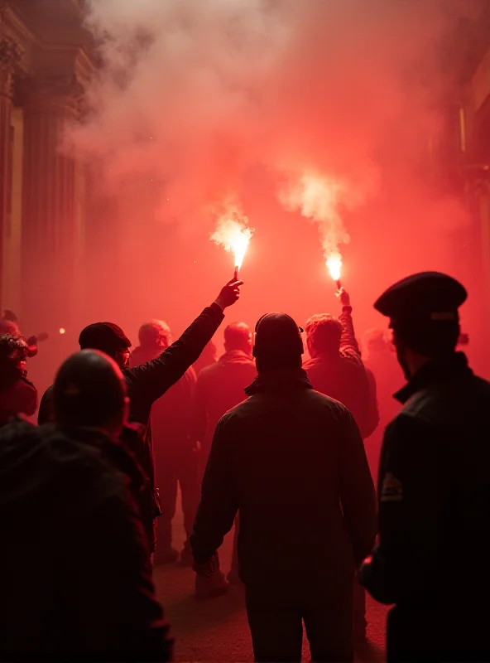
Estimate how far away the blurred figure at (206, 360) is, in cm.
700.8
